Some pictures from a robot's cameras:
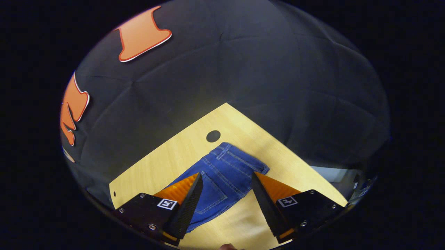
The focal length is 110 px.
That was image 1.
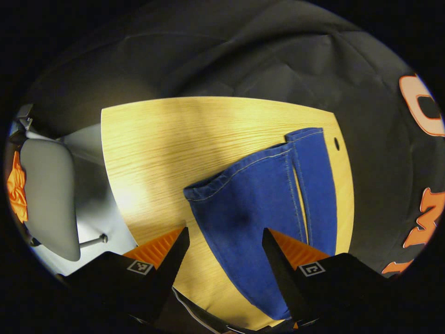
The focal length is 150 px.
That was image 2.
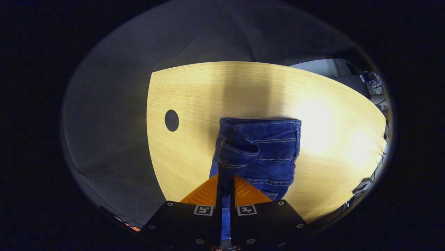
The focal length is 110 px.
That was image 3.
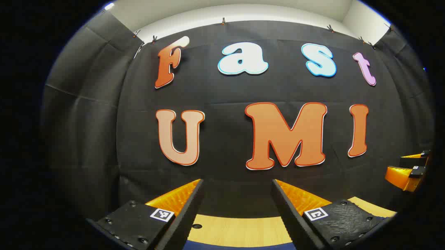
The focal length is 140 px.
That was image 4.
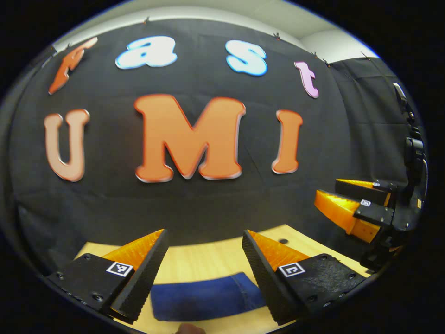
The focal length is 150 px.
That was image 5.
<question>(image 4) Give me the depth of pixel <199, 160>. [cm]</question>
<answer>Its depth is about 57.6 cm.</answer>
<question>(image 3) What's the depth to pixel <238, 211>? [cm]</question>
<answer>About 5.9 cm from the camera.</answer>
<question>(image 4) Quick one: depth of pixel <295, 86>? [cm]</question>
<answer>Close to 50.4 cm.</answer>
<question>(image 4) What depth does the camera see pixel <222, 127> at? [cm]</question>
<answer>I'd estimate 56.5 cm.</answer>
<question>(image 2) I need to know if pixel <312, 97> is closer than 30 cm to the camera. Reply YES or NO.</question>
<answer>NO</answer>
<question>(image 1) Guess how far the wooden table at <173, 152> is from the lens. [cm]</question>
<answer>It's about 40.8 cm away.</answer>
